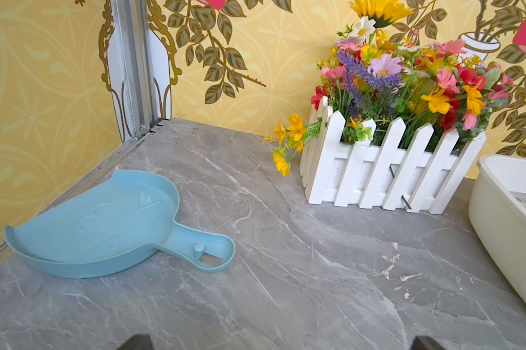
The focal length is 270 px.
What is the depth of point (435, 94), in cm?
28.2
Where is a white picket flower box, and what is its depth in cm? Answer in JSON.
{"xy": [361, 175], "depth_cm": 34.9}
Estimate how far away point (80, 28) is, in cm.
35.6
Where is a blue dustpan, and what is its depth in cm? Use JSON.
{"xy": [89, 239], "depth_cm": 26.1}
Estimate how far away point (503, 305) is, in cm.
28.0
